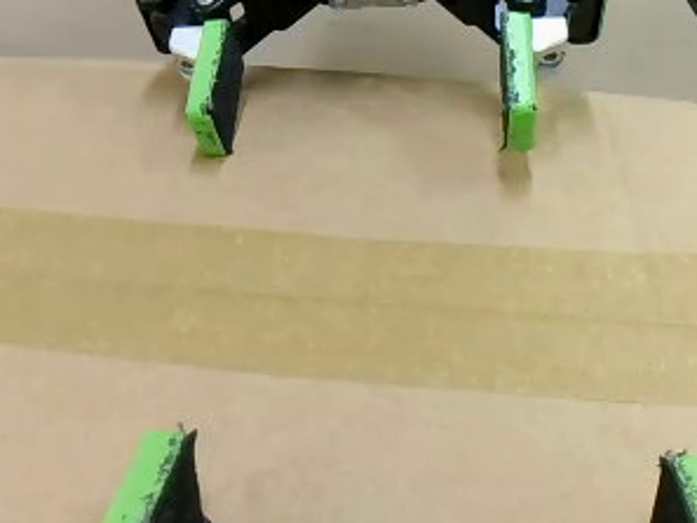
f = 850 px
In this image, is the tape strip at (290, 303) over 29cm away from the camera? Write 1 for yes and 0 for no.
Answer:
0
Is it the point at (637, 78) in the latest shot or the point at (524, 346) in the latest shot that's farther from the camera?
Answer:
point at (637, 78) in the latest shot
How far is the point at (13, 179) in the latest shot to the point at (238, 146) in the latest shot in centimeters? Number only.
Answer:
6.9
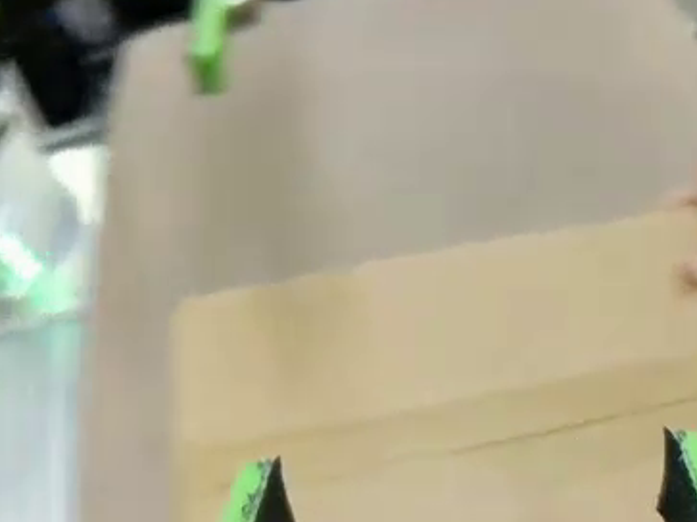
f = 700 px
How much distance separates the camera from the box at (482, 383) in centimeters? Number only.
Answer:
34.7
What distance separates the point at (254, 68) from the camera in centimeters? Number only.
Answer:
68.3
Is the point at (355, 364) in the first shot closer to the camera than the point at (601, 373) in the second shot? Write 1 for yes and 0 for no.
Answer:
1
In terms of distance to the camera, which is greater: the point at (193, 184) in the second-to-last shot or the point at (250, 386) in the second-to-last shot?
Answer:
point at (193, 184) in the second-to-last shot
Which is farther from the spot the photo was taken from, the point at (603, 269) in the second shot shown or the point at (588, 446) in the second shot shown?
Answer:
point at (603, 269) in the second shot shown
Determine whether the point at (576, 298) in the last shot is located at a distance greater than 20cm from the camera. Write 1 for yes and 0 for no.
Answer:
1
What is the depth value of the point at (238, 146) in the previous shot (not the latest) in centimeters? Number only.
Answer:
25.8
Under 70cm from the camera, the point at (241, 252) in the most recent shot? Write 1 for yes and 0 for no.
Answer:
1
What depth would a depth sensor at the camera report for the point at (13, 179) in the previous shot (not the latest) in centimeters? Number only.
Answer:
23.4
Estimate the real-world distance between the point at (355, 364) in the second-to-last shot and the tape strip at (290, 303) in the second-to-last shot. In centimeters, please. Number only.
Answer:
2.4
